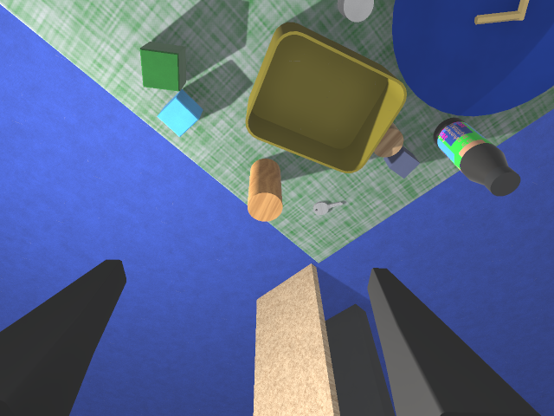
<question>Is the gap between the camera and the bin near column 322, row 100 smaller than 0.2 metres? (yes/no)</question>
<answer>No.</answer>
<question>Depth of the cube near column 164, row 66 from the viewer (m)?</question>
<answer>0.374 metres.</answer>
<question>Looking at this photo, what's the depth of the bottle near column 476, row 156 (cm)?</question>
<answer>38.4 centimetres.</answer>
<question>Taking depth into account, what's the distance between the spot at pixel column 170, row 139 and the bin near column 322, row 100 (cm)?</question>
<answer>21.1 centimetres.</answer>
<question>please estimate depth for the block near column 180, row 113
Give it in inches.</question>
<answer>16.1 inches.</answer>
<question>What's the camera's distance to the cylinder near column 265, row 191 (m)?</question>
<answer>0.416 metres.</answer>
